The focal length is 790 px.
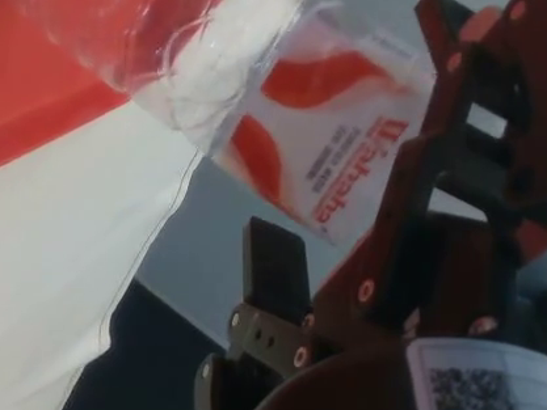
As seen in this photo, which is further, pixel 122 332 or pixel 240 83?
pixel 122 332

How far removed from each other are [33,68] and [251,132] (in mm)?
152

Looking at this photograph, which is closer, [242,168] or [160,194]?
[242,168]

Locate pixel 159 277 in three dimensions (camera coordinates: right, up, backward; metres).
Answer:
(-0.175, -0.111, -1.217)

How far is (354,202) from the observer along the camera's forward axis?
22.3 cm

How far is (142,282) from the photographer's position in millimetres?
1225

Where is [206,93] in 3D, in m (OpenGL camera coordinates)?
(-0.020, 0.033, -0.235)

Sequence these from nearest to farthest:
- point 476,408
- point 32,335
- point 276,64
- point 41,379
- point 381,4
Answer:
1. point 476,408
2. point 276,64
3. point 32,335
4. point 41,379
5. point 381,4

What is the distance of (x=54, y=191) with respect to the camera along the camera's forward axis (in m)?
0.468

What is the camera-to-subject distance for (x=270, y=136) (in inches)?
9.07

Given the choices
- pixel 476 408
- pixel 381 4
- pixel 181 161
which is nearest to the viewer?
pixel 476 408

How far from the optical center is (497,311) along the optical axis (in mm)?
131

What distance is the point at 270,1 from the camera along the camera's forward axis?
0.744 ft

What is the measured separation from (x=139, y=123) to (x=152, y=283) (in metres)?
0.732

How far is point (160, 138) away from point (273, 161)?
1.183ft

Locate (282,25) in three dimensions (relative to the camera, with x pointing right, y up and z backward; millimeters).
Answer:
(3, 50, -227)

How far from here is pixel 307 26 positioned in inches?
8.93

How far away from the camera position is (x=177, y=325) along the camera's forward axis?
115.7 cm

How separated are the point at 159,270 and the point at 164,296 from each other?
4.4cm

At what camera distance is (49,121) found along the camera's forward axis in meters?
0.374

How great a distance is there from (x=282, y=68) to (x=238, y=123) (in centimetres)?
2.1

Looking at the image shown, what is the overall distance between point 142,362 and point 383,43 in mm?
945

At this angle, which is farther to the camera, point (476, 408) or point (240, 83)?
point (240, 83)
